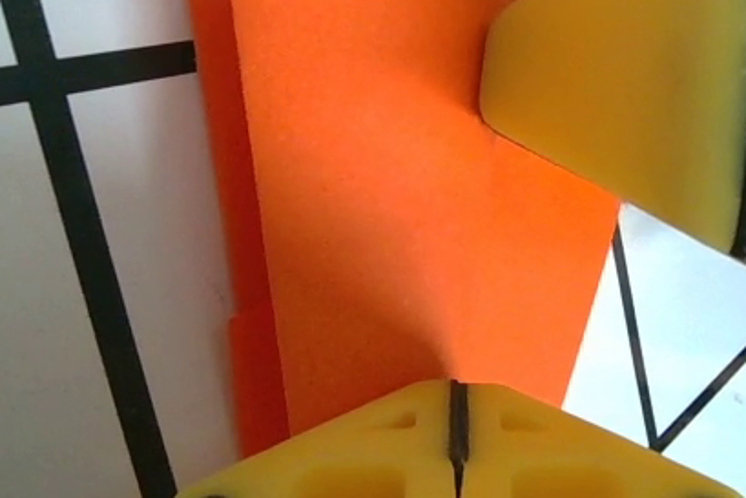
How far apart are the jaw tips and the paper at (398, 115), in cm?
4.0 centimeters
